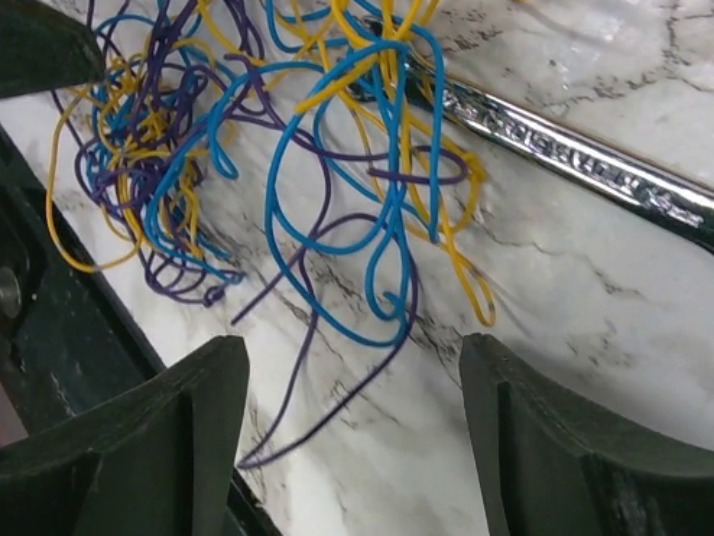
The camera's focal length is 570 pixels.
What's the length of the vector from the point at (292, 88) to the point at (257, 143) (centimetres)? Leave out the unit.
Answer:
2.5
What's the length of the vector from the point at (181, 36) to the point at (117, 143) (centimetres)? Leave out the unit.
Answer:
5.1
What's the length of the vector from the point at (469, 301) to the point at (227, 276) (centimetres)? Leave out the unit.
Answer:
10.1
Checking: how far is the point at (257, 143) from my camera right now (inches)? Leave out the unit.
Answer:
8.1
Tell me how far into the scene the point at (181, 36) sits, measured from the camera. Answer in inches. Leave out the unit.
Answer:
8.7
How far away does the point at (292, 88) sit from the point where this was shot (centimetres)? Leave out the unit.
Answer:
19.2
